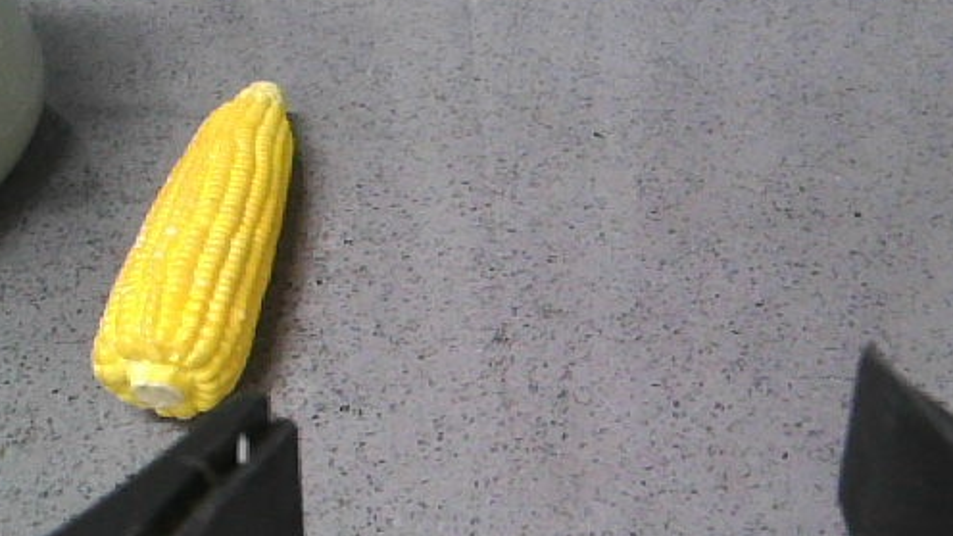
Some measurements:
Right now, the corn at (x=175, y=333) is 9.5 inches from the gripper tips.
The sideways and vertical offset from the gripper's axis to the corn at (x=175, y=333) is 5.1 inches to the left and 3.4 inches down.
